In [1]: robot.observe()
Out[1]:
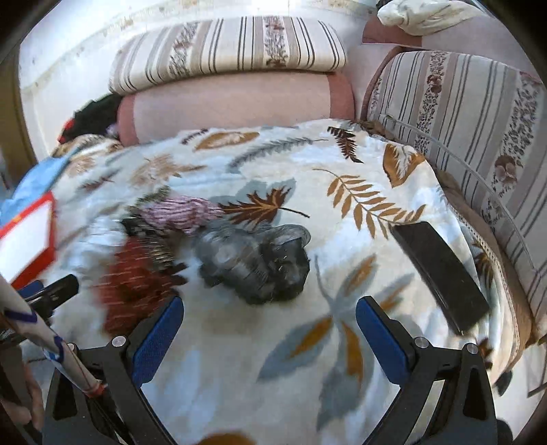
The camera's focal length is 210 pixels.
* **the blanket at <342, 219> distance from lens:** 25.1 centimetres
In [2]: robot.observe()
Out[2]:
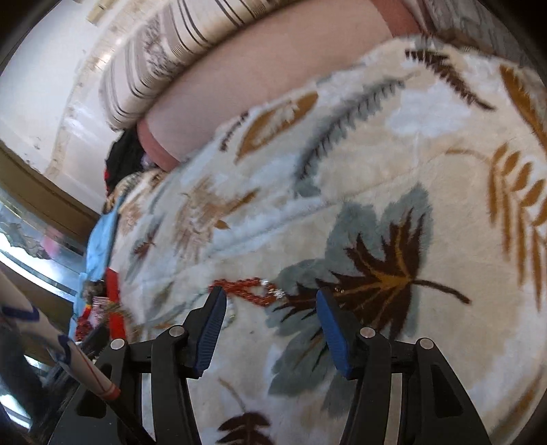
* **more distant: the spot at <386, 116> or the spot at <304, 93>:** the spot at <304, 93>
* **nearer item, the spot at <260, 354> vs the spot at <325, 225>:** the spot at <260, 354>
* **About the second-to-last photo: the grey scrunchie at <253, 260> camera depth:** 13.6 centimetres
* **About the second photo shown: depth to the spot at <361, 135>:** 17.8 centimetres
